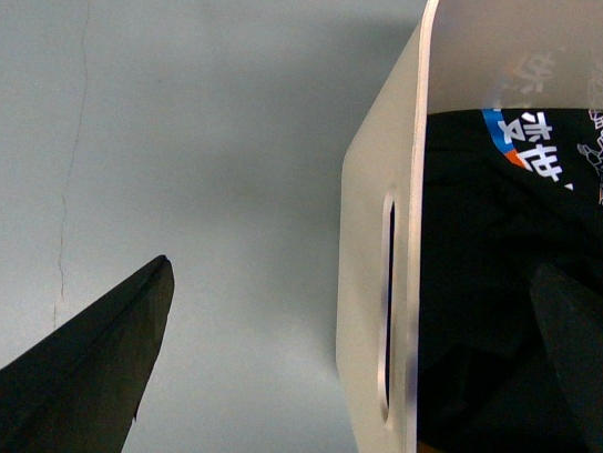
Q1. Along the direction of approach, how far does the black garment located at <581, 213> lie ahead of the tips (mm)? Roughly is fine. Write numbers in words.
A1. One hundred seventy-six millimetres.

Q2. Find the left/right offset of the black garment located at <581, 213> relative to the tips of the gripper. Measure in mm. Roughly is fine. Write numbers in words.
A2. Right by one hundred seventy-eight millimetres.

